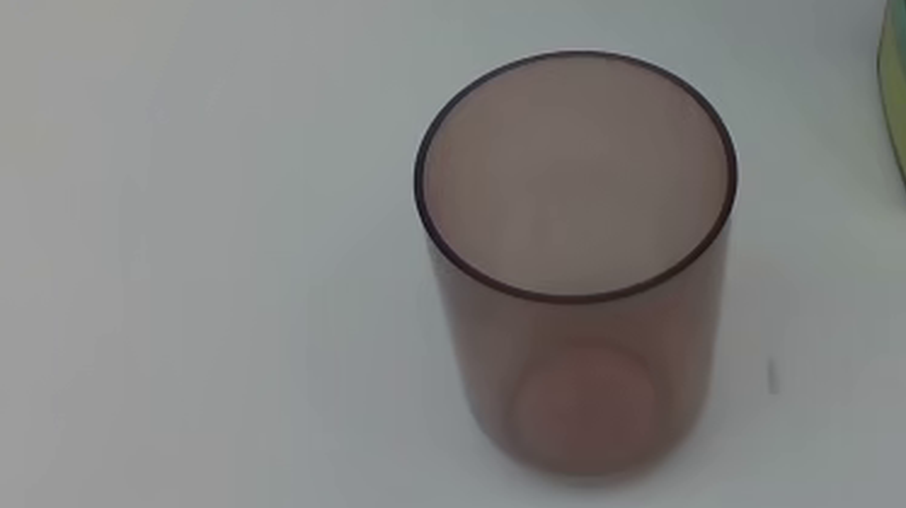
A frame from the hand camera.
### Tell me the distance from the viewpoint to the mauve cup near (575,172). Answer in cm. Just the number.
36.2

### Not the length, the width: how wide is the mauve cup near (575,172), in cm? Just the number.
6.5

